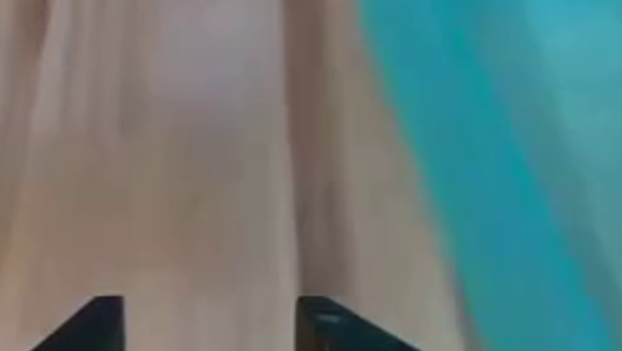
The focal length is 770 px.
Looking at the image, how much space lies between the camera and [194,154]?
0.25m

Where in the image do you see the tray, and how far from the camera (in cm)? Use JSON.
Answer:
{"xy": [608, 120], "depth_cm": 27.3}

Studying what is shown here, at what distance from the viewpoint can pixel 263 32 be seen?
0.28m

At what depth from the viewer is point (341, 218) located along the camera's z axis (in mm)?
243

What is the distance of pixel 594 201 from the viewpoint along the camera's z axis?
254 mm

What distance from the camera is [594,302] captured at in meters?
0.23

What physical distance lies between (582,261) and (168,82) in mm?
141

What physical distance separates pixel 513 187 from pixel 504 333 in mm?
49

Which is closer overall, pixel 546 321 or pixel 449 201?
pixel 546 321

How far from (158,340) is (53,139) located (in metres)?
0.08

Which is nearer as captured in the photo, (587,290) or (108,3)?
(587,290)

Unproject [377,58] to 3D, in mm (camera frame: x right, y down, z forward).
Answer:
(21, -40, 281)

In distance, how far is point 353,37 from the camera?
0.29 metres

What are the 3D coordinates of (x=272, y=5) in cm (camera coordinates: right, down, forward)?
(-1.5, -6.3, 29.3)

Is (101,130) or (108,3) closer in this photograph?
(101,130)

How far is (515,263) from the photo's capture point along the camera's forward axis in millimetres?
239

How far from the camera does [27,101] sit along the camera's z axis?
0.26 m

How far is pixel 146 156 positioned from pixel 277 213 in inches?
1.85
